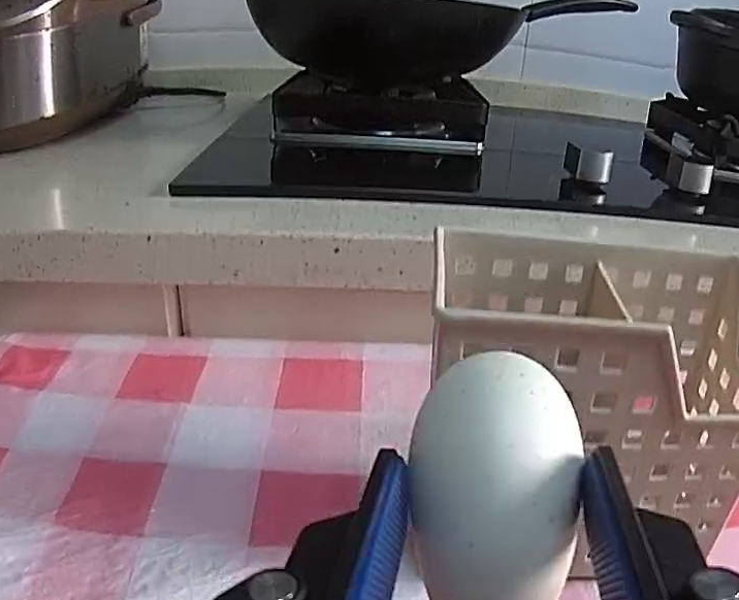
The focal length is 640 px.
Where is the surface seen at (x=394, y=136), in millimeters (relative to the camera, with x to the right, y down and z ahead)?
(21, -158, 606)

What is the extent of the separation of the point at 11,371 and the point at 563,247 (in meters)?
0.389

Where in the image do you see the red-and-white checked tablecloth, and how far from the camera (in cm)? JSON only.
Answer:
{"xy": [88, 511], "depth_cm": 31.0}

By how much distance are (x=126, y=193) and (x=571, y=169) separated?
37.6cm

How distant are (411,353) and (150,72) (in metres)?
0.707

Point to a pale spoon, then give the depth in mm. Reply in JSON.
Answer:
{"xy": [495, 542], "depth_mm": 107}

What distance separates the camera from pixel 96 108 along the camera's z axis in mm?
684

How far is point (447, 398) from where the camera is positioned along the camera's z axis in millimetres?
130

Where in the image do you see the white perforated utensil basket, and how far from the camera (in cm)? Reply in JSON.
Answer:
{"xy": [645, 419], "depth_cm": 22.3}

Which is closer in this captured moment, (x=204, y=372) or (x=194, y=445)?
(x=194, y=445)

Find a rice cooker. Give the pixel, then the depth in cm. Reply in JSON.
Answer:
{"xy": [26, 66], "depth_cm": 57.1}

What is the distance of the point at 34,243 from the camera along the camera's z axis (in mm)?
414

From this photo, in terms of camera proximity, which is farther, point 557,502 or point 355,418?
point 355,418

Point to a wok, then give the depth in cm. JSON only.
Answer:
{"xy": [387, 30], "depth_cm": 54.5}

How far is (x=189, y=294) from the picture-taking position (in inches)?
17.90

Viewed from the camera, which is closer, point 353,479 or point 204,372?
point 353,479

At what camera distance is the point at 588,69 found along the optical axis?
918 mm

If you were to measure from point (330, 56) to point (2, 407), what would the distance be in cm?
42.2

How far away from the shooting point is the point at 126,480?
1.095 ft

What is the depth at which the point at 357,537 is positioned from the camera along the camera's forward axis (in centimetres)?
9.0

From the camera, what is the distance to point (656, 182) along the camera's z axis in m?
0.561

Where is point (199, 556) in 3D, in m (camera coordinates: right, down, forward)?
(-0.088, 0.124, 0.290)
